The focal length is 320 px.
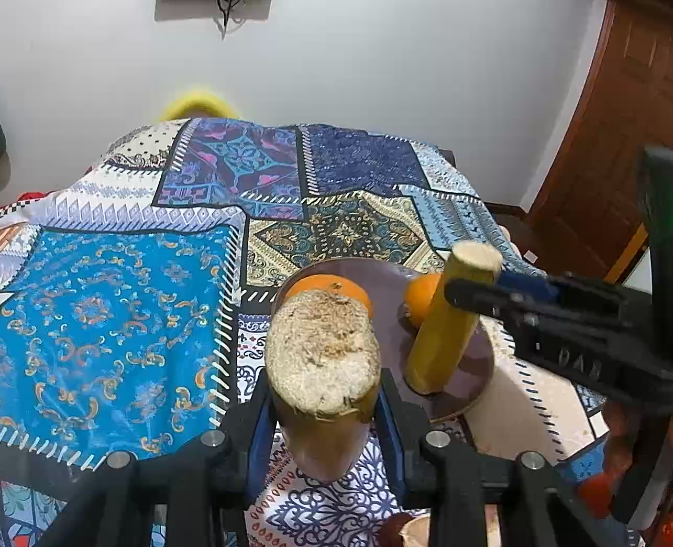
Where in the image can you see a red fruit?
[594,492]

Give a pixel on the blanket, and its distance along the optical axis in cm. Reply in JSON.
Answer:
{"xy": [107, 325], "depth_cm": 20.5}

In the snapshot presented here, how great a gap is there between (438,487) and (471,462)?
0.033ft

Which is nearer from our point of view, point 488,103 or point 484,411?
point 484,411

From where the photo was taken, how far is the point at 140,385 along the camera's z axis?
18.7 centimetres

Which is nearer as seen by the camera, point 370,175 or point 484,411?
point 484,411

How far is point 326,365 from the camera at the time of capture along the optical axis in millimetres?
96

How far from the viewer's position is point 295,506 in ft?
0.505

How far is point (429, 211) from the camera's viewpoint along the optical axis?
467mm

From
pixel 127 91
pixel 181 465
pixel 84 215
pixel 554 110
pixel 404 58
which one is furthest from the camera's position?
pixel 554 110

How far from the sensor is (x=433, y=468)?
67 millimetres

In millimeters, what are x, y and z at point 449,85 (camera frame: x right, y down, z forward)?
(541, -910, 1289)

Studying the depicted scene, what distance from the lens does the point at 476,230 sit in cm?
47.9

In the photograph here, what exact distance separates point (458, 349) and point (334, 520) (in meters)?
0.136

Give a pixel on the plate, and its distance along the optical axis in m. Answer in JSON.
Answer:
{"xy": [478, 372], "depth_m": 0.239}

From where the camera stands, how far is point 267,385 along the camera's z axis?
4.05 inches

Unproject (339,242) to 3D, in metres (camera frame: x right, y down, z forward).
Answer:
(0.003, -0.035, 0.371)

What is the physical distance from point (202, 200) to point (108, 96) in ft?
3.379

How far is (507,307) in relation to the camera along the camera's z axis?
0.470 ft

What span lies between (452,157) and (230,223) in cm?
133.0
